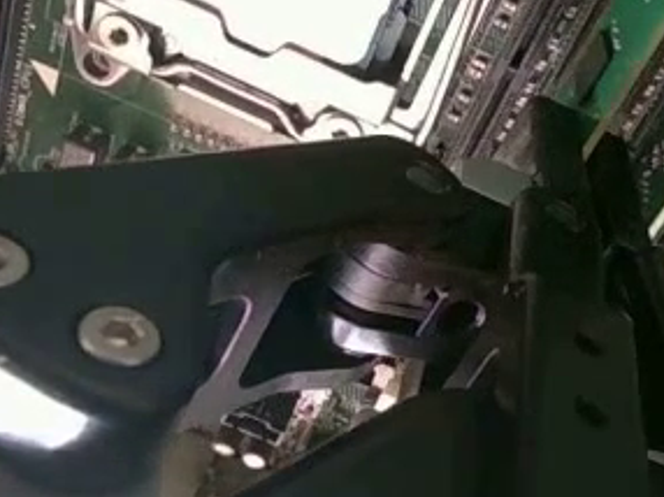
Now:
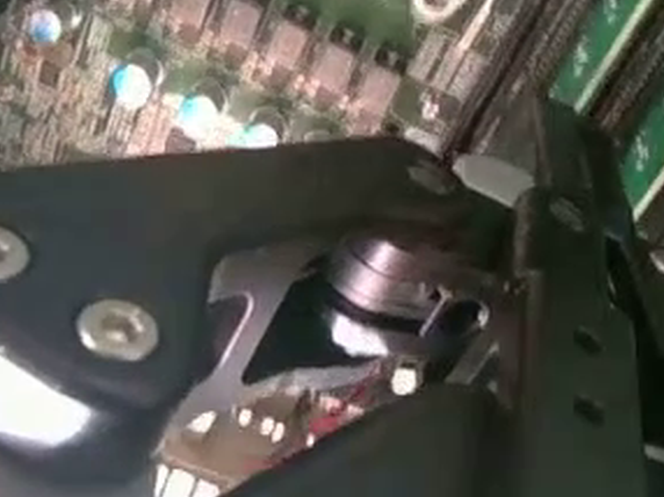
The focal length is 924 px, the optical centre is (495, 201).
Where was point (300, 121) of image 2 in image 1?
hidden
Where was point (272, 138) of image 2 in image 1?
hidden
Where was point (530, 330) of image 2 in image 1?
on the gripper
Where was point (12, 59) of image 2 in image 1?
out of view
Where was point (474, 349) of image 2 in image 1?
on the gripper
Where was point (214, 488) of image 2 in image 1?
out of view
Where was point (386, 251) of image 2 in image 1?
moved
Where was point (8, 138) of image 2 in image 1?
out of view
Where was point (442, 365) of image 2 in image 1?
on the gripper
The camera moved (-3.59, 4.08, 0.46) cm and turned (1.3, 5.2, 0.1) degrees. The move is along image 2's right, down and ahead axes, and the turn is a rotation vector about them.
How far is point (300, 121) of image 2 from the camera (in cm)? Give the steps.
In image 1: hidden, so can't triangulate
Estimated depth ≈ 20.2 cm
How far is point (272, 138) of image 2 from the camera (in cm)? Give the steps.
In image 1: hidden, so can't triangulate
Estimated depth ≈ 19.8 cm
